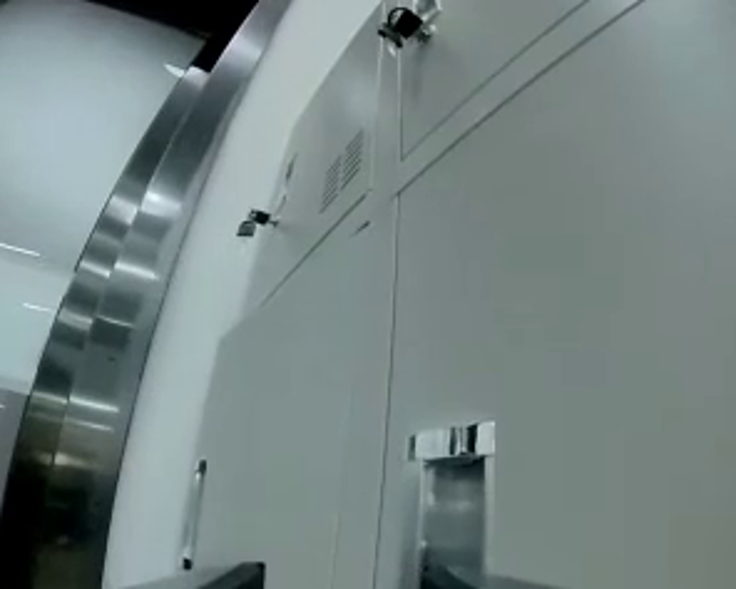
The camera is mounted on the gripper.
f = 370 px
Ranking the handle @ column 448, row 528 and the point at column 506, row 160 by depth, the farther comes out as the point at column 506, row 160.
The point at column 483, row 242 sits 15.1 cm from the camera.
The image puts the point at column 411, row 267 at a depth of 18.8 cm.
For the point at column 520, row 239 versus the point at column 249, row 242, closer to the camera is the point at column 520, row 239.
